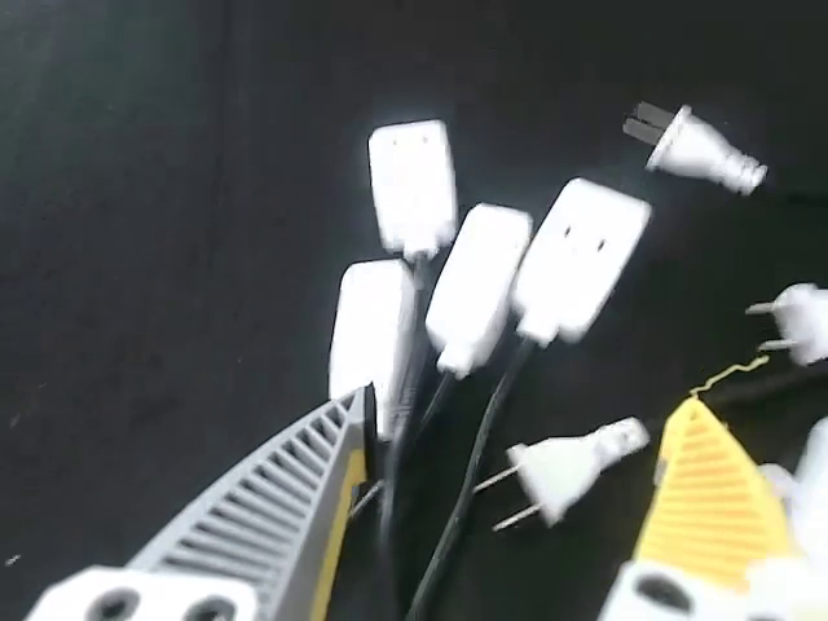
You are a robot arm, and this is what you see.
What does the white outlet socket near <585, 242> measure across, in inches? Looks like 1.2 inches.
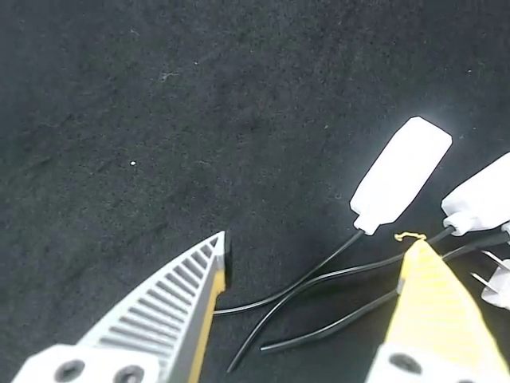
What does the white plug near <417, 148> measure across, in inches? Looks like 0.9 inches.
